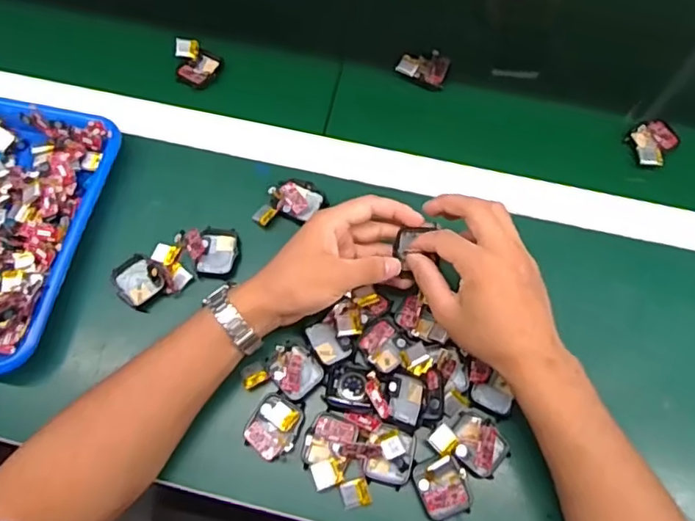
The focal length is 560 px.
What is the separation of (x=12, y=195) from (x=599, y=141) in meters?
0.563

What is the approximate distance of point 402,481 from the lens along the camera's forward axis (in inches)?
17.12

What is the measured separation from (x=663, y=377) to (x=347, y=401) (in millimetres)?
265

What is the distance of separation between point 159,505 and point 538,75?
103.5 centimetres

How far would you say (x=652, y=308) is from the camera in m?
0.494

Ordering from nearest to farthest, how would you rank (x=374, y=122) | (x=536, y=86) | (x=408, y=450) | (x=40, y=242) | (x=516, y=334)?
(x=516, y=334)
(x=408, y=450)
(x=40, y=242)
(x=374, y=122)
(x=536, y=86)

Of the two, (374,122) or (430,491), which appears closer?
(430,491)

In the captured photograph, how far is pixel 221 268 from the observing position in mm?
501

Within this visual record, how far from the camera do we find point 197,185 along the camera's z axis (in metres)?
0.528

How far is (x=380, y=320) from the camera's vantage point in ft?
1.575

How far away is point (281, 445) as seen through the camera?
0.436 meters

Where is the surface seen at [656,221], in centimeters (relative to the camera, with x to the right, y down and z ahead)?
(28.8, -3.7, 52.6)

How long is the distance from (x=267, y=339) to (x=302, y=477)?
0.366 feet

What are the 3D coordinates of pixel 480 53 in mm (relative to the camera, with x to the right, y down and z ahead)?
(272, -421, 1149)

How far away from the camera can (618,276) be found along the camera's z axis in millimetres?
512

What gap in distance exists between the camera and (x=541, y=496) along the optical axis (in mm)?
432

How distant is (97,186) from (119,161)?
0.032 m

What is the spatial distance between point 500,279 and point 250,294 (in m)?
0.182

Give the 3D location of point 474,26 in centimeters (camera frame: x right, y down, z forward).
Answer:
(25.6, -47.5, 114.1)

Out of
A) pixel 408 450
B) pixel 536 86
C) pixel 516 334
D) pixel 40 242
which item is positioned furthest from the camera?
pixel 536 86

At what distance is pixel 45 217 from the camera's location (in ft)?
1.615

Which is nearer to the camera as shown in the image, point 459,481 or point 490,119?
point 459,481

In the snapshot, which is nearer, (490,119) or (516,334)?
(516,334)
